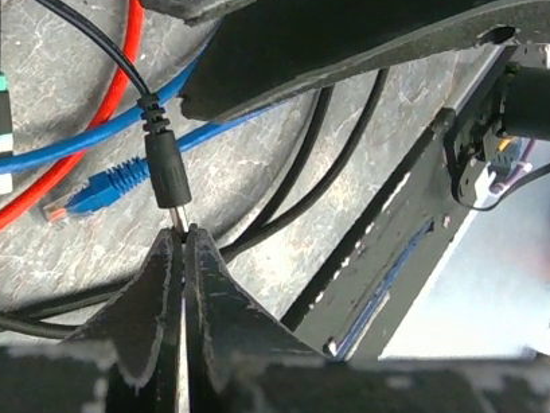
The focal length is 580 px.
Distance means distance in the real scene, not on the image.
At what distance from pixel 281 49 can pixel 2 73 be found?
105 millimetres

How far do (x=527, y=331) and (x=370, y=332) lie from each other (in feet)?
1.451

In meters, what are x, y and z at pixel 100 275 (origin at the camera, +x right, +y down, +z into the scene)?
(-0.079, 0.031, 0.256)

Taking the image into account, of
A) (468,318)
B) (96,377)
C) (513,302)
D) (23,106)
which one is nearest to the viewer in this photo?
(96,377)

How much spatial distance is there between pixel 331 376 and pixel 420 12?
124 millimetres

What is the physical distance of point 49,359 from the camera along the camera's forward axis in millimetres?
32

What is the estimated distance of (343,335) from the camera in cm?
44.2

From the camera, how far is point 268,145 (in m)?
0.326

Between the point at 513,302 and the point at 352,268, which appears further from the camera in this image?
the point at 513,302

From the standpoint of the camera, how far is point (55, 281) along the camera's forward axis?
238 millimetres

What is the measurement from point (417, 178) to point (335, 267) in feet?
0.365

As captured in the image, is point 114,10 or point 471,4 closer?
point 471,4

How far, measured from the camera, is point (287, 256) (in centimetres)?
36.6

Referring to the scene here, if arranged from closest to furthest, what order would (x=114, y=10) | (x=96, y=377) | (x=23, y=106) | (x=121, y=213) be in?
(x=96, y=377) < (x=23, y=106) < (x=114, y=10) < (x=121, y=213)

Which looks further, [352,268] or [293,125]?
[352,268]

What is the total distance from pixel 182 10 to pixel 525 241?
696 millimetres

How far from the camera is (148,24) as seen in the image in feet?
0.795

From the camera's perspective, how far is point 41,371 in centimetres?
3.2

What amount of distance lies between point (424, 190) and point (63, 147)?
1.128 feet

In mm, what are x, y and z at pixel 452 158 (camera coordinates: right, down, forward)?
(143, -41, 502)

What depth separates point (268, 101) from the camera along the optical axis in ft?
0.454

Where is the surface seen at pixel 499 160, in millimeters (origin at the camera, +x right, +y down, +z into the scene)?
(207, -44, 578)

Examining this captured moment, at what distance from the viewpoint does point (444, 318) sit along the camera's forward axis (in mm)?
585
